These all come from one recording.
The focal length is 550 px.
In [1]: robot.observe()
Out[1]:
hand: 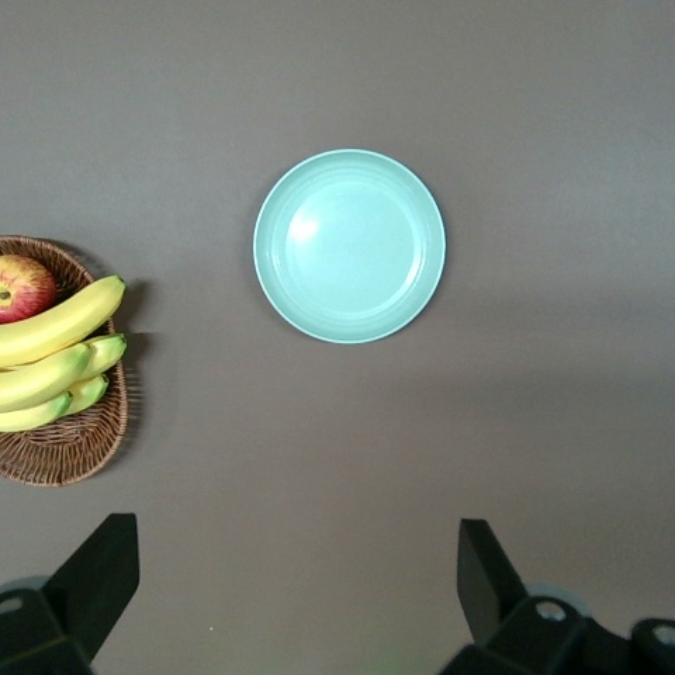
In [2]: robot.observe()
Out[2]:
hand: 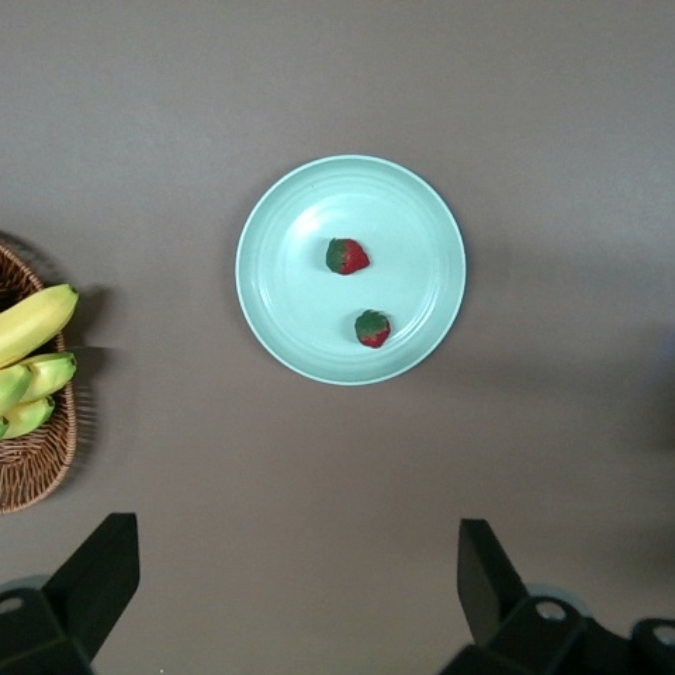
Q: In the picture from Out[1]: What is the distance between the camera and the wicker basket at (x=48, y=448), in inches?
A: It's 25 inches away.
